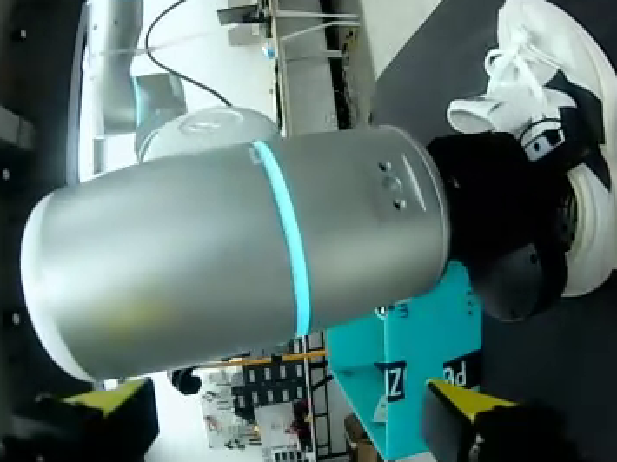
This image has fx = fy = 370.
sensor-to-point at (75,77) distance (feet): 8.8
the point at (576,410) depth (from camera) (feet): 0.9
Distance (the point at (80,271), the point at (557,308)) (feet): 1.4
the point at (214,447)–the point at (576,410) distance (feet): 12.6
